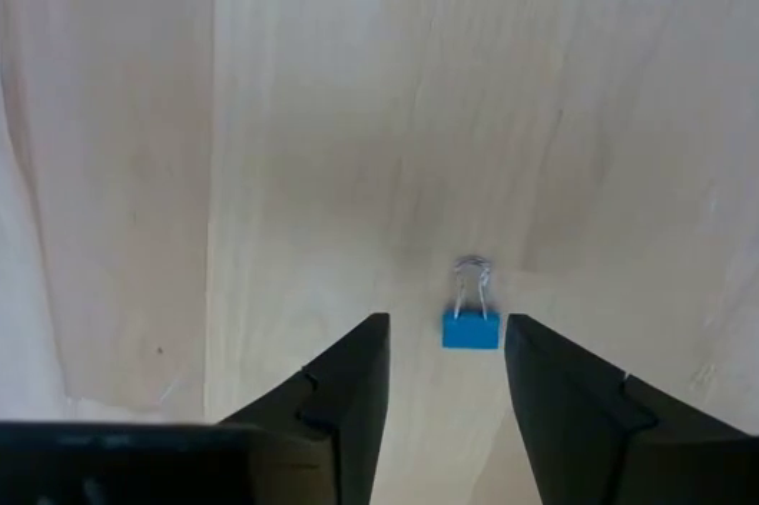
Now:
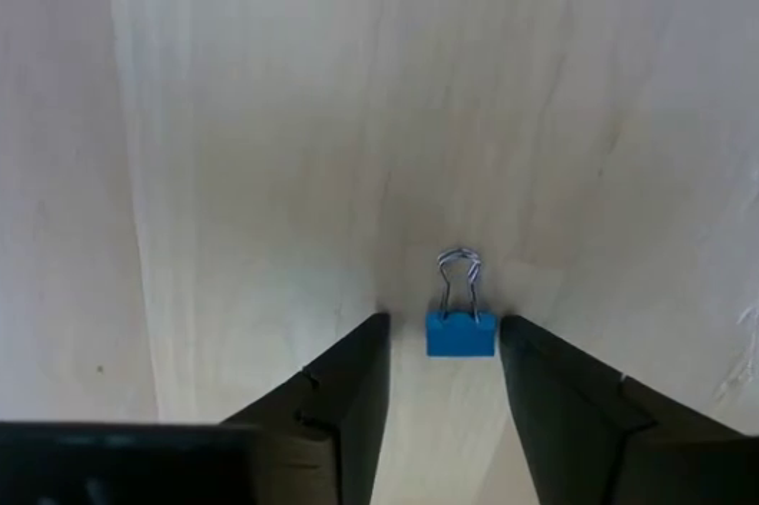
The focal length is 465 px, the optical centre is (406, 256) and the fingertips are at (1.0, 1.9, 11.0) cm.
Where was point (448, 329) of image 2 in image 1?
[461, 324]
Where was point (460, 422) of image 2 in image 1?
[467, 410]
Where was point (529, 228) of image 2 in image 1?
[531, 238]
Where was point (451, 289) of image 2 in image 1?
[465, 291]
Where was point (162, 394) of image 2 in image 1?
[210, 378]
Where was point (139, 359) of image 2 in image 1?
[195, 347]
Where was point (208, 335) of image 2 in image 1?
[257, 327]
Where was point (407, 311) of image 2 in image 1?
[425, 309]
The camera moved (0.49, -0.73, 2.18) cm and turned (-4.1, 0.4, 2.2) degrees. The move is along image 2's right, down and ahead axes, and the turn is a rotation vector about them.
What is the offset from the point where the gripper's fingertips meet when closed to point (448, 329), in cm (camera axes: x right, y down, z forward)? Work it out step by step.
Same point in image 1: (461, 324)
Lens distortion: small
With the camera's turn undone = (461, 324) rotated by (4.1, -0.4, -2.2) degrees = (459, 288)
Disparity in y = 288 - 329 = -41 px
Pixels from centre = 288 - 256 = 32 px
Depth = (focal length * move down - pixels from centre * move ahead) / disparity = (465 * (-0.73) - 32 * 2.18) / (-41) = (-339.45 - 69.76) / (-41) = -409.21 / (-41) = 10.0 cm
Right of the camera = (x - centre x) * depth / focal length = (448 - 406) * 10.0 / 465 = 0.9 cm
Down from the camera = (y - centre y) * depth / focal length = (329 - 256) * 10.0 / 465 = 1.6 cm
From the fingertips = (right, down, depth) - fingertips = (0.9, 1.6, 10.0) - (1.0, 1.9, 11.0) = (-0.1, -0.3, -1.0) cm
Would closing now pinch that exact spot? yes
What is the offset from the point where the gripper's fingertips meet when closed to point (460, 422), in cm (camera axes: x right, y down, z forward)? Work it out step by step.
Same point in image 1: (467, 410)
Lens distortion: small
With the camera's turn undone = (467, 410) rotated by (4.1, -0.4, -2.2) degrees = (468, 371)
Disparity in y = 371 - 422 = -51 px
Pixels from centre = 371 - 256 = 115 px
Depth = (focal length * move down - pixels from centre * move ahead) / disparity = (465 * (-0.73) - 115 * 2.18) / (-51) = (-339.45 - 250.7) / (-51) = -590.15 / (-51) = 11.6 cm
Right of the camera = (x - centre x) * depth / focal length = (460 - 406) * 11.6 / 465 = 1.3 cm
Down from the camera = (y - centre y) * depth / focal length = (422 - 256) * 11.6 / 465 = 4.1 cm
From the fingertips = (right, down, depth) - fingertips = (1.3, 4.1, 11.6) - (1.0, 1.9, 11.0) = (0.3, 2.2, 0.6) cm
Would closing now pinch that exact spot? no
